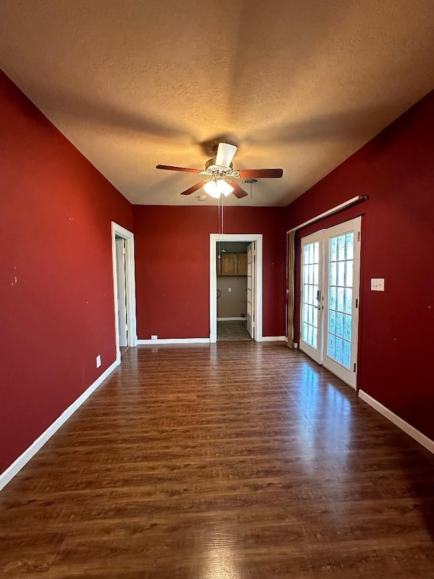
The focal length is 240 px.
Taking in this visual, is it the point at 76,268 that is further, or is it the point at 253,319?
the point at 253,319

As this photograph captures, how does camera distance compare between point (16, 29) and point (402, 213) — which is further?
point (402, 213)

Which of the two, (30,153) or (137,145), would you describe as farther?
(137,145)

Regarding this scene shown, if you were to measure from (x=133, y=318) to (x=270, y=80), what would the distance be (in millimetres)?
4089

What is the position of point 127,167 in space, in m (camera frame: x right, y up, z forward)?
(-1.12, 1.52, 3.00)

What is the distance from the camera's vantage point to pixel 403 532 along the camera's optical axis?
1280 millimetres

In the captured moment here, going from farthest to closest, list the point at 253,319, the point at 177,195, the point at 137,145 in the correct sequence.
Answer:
the point at 253,319
the point at 177,195
the point at 137,145

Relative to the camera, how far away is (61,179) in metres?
2.27

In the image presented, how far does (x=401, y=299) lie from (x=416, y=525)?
1.56 meters

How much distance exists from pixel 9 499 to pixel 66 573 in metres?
0.69

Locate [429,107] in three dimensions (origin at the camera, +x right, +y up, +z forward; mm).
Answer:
(1606, 1373, 1813)

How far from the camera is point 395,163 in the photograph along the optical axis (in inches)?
85.8

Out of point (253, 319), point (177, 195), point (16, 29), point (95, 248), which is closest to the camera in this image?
point (16, 29)

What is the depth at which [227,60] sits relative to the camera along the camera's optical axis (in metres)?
1.55

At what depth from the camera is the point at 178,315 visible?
4824 mm

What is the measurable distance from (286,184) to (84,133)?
264cm

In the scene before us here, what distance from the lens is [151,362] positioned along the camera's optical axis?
3.82 metres

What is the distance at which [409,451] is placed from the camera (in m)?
1.86

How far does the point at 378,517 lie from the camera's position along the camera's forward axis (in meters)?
1.36

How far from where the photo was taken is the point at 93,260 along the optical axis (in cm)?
292

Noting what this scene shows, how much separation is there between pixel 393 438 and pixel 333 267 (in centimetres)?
200

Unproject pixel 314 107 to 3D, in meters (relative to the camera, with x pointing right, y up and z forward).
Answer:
(0.80, 1.48, 1.96)

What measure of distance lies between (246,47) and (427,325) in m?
2.34
